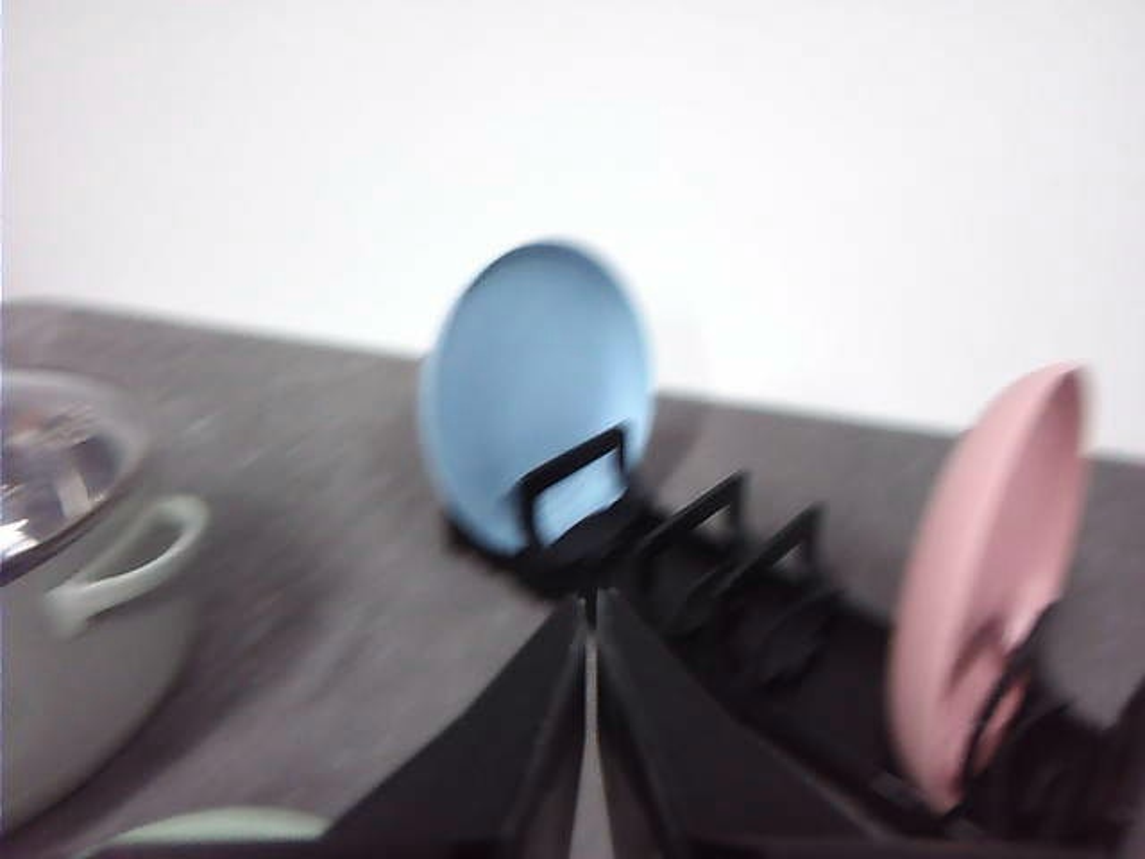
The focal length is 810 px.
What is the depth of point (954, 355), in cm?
68.8
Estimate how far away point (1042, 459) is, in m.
0.411
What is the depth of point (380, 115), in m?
0.747
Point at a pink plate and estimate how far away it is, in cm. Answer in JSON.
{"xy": [1011, 577], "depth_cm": 43.1}
